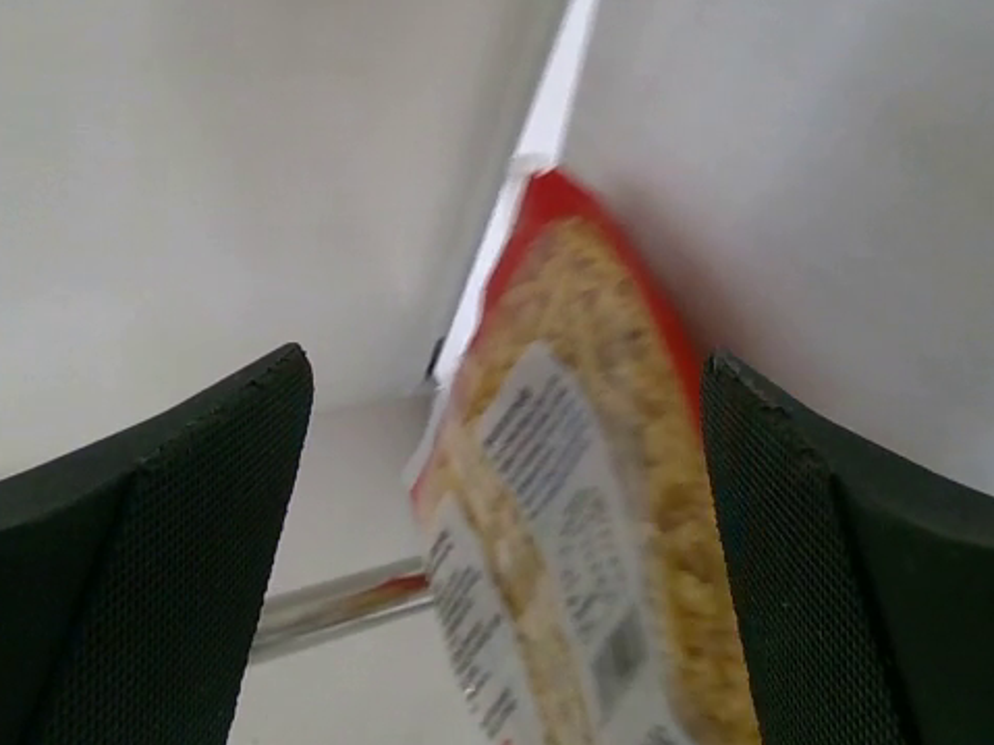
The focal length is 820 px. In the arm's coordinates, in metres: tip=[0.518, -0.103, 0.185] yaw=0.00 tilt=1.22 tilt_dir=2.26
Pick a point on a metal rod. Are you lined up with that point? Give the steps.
Metal rod: at (314, 615)
Going straight down, the gripper lands at: (855, 322)
Error right in the picture: about -0.208 m
Error up in the picture: about -0.148 m
Picture right, in the arm's axes = (cos(yaw), sin(yaw)) = (cos(0.00), sin(0.00)) = (1.000, 0.000)
Picture up, in the arm's axes = (-sin(yaw), cos(yaw)) = (0.000, 1.000)
Move = error right * picture right + error up * picture up = -0.208 * (1.000, 0.000) + (-0.148) * (0.000, 1.000) = (-0.208, -0.148) m
New position = tip + move = (0.518, -0.103) + (-0.208, -0.148) = (0.310, -0.251) m
Distance to move = sqrt((-0.208)^2 + (-0.148)^2) = 0.255 m
Lined up (within 0.02 m)? 0.255 >= 0.02, so no
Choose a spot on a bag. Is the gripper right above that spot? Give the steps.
Bag: at (559, 484)
Going straight down, the gripper lands at: (855, 322)
Error right in the picture: about -0.065 m
Error up in the picture: about -0.052 m
Picture right, in the arm's axes = (cos(yaw), sin(yaw)) = (cos(0.00), sin(0.00)) = (1.000, 0.000)
Picture up, in the arm's axes = (-sin(yaw), cos(yaw)) = (0.000, 1.000)
Move = error right * picture right + error up * picture up = -0.065 * (1.000, 0.000) + (-0.052) * (0.000, 1.000) = (-0.065, -0.052) m
New position = tip + move = (0.518, -0.103) + (-0.065, -0.052) = (0.453, -0.155) m
Distance to move = sqrt((-0.065)^2 + (-0.052)^2) = 0.083 m
Lined up (within 0.02 m)? 0.083 >= 0.02, so no
